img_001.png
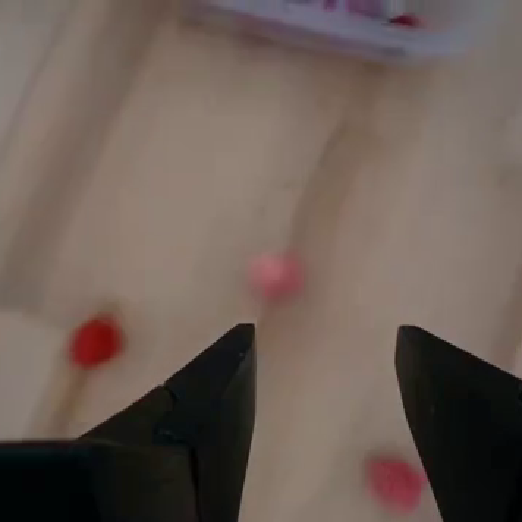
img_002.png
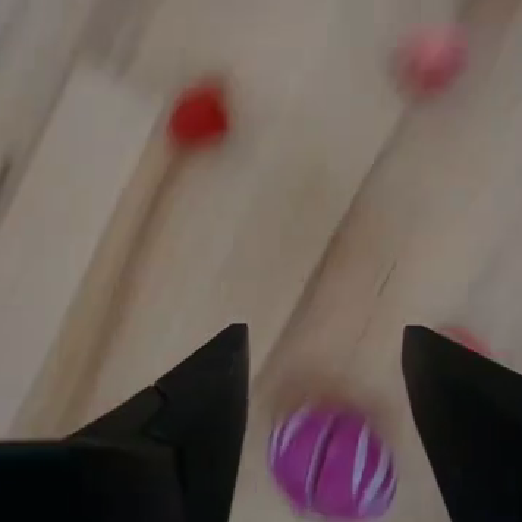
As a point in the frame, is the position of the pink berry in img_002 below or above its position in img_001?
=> Above
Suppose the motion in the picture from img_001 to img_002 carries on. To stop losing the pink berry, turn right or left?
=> Right
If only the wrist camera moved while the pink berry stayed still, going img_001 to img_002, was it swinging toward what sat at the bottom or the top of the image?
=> The bottom
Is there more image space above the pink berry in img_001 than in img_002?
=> Yes
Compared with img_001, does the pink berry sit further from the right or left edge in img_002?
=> Left
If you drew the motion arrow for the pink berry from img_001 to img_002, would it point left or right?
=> Right
